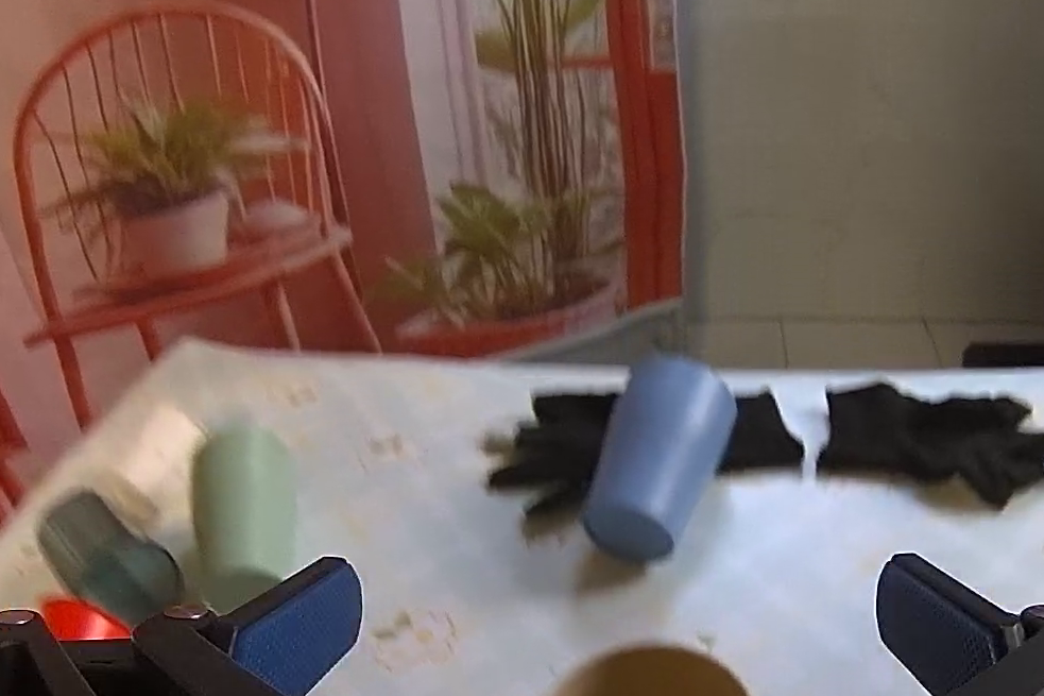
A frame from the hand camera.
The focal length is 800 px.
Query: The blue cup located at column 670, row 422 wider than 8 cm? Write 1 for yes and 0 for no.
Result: 0
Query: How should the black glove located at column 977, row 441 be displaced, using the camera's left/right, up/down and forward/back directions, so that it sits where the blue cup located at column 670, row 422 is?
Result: 19.6 cm left / 1.6 cm up / 2.6 cm back.
